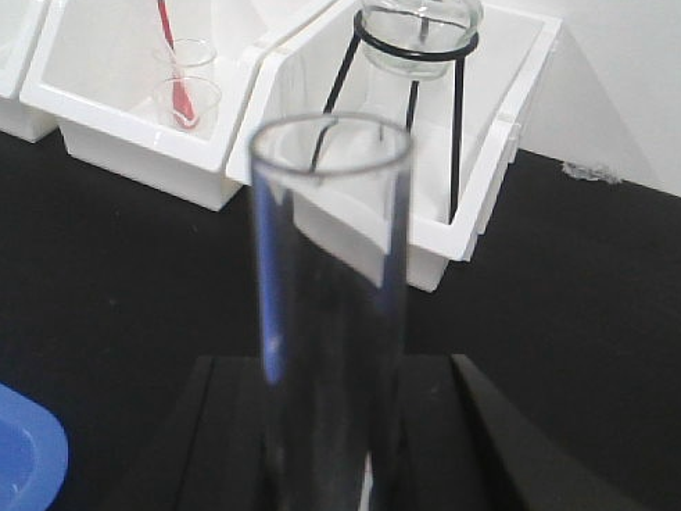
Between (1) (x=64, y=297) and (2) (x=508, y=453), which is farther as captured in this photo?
(1) (x=64, y=297)

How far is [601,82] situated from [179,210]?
0.338m

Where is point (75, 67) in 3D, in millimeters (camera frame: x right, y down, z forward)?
(-186, -133, 479)

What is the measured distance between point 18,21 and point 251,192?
0.299 meters

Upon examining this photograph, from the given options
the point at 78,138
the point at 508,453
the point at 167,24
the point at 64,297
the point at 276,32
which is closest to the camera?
the point at 508,453

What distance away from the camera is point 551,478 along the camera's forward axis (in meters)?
0.082

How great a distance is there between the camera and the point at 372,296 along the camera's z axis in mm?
84

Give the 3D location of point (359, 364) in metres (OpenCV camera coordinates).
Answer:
(0.002, 0.014, 0.086)

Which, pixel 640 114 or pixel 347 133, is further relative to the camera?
pixel 640 114

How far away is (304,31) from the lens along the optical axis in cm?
45.5

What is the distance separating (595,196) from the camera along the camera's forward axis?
1.811 ft

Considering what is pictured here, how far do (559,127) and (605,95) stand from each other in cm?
4.5

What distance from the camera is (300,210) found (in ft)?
0.260

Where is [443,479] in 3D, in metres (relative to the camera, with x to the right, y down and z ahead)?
(0.013, 0.029, 0.091)

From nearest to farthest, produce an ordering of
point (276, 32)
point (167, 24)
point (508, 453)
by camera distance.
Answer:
1. point (508, 453)
2. point (276, 32)
3. point (167, 24)

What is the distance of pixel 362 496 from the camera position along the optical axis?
93 mm

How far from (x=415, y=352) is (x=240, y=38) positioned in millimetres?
355

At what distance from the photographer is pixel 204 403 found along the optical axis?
10.3 cm

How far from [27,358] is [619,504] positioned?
35.7 centimetres

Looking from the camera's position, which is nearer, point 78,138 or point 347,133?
point 347,133

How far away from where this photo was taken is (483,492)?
8.9 cm

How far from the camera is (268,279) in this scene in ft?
0.275

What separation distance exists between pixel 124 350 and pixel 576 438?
0.251 m
